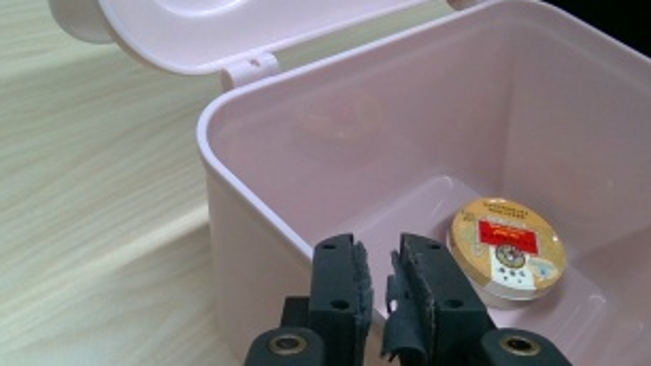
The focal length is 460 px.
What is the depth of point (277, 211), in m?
0.215
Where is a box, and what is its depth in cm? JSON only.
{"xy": [492, 105], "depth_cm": 28.1}
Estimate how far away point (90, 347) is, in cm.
21.9
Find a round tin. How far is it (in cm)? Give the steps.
Position in the image: (505, 245)
Opposite edges: (475, 201), (539, 296)
Size in pixels = sqrt((539 - 475)^2 + (296 - 201)^2) = 115 px
Actual size: about 6.9 cm
Depth = focal length * actual size / size in pixels = 460 * 6.9 / 115 = 27.6 cm
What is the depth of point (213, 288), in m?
0.250
